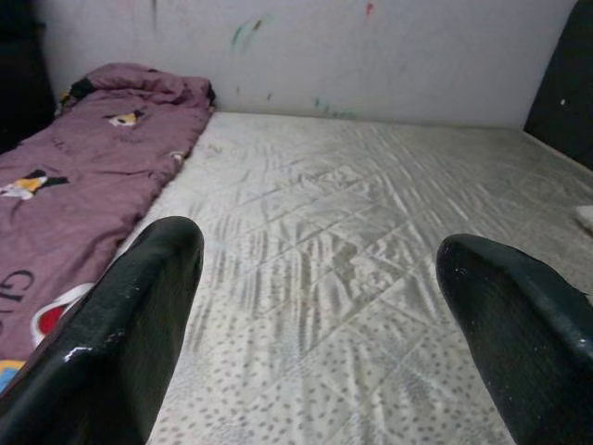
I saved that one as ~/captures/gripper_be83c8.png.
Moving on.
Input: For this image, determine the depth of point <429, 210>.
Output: Maybe 905 mm.
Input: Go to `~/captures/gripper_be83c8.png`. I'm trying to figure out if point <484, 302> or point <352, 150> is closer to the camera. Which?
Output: Point <484, 302>, by the look of it.
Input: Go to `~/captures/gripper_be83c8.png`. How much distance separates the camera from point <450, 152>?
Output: Roughly 1270 mm from the viewpoint.
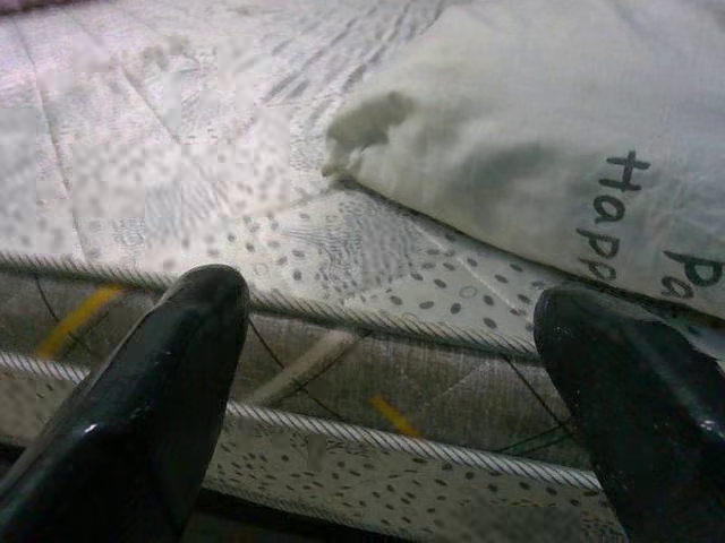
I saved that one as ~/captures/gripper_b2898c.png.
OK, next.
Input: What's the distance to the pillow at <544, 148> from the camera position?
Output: Around 240 mm.
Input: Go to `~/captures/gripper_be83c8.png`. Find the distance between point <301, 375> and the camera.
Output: Point <301, 375> sits about 496 mm away.
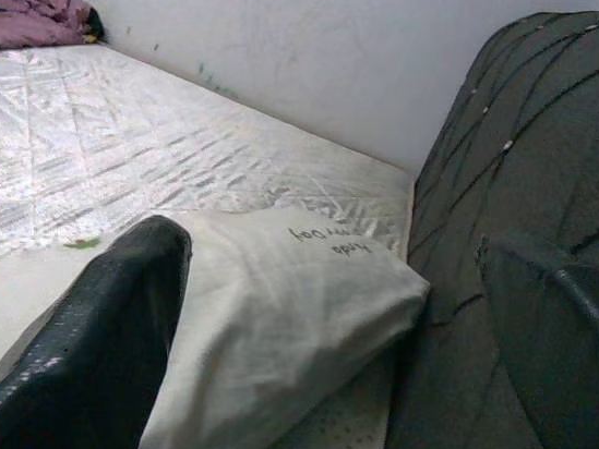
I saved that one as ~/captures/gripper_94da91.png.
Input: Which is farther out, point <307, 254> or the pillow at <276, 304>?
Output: Point <307, 254> is the farther one.
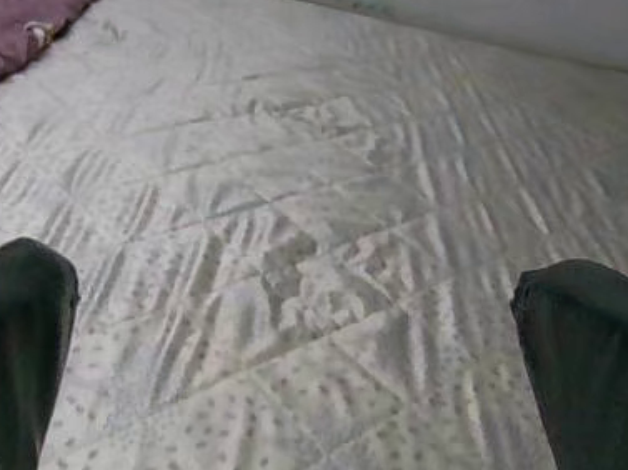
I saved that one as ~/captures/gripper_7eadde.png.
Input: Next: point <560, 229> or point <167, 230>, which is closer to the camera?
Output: Going with point <167, 230>.
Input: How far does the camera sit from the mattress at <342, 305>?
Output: The depth is 668 mm.
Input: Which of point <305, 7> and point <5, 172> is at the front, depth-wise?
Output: Closer: point <5, 172>
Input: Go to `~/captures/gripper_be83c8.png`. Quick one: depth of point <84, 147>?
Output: Roughly 994 mm.
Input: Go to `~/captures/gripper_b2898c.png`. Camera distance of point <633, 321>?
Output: I'd say 74 mm.
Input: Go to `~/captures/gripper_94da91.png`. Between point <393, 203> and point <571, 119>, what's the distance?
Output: 800 mm
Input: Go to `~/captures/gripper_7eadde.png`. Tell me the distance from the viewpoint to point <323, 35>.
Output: Maybe 1305 mm.
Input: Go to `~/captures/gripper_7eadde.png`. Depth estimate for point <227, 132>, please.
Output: Roughly 898 mm from the viewpoint.
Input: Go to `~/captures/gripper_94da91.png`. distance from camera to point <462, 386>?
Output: Depth: 424 mm.
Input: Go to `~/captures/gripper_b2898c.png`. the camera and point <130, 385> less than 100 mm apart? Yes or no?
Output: Yes
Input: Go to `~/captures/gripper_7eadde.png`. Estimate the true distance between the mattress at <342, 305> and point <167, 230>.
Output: They're about 196 mm apart.
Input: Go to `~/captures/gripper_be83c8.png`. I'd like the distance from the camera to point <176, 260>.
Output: 81 mm from the camera.
